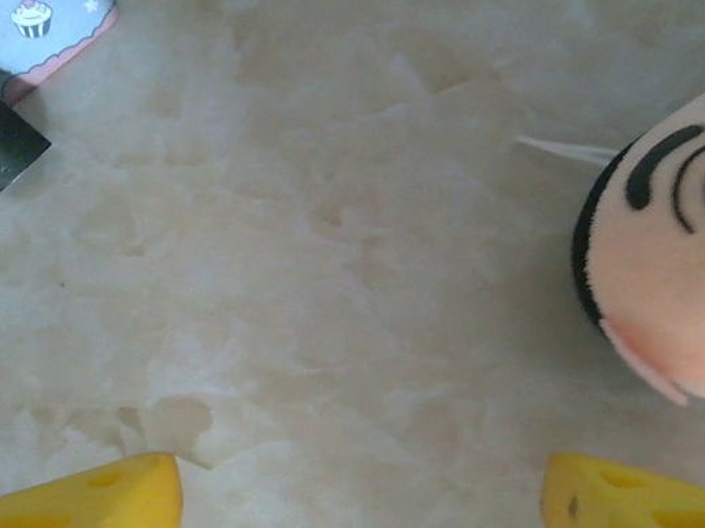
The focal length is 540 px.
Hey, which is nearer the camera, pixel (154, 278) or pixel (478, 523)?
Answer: pixel (478, 523)
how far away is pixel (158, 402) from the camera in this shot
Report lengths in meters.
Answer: 0.217
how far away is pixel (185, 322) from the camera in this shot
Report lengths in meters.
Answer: 0.225
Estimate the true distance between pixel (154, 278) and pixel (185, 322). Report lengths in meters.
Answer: 0.024
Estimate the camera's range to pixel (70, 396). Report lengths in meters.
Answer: 0.221
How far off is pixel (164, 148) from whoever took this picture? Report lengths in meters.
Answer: 0.247
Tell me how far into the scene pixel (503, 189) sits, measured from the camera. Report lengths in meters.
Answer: 0.229
